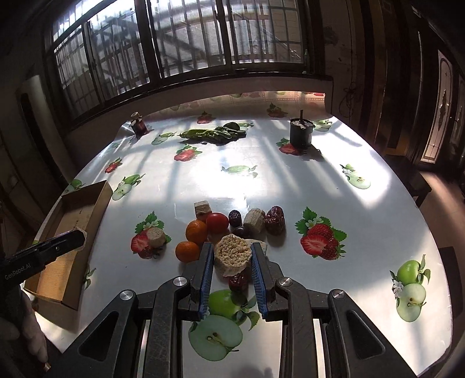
Please estimate how far the small jar at <138, 124> lies from the red tomato at <217, 222>. Report lengths in centimetres.
~62.5 cm

need width of the red tomato at <217, 222>
Report lengths in centimetres.
Just about 3.2 cm.

farther from camera: the round table at <290, 180> or the red tomato at <217, 222>?
I'd go with the round table.

Which of the similar pale chunk at <232, 257> and the small jar at <138, 124> is the camera farther from?
Farther: the small jar

Find the distance between the dark cup at <300, 135> and the camera. Report lengths in centimetres.
I'd estimate 37.8 cm.

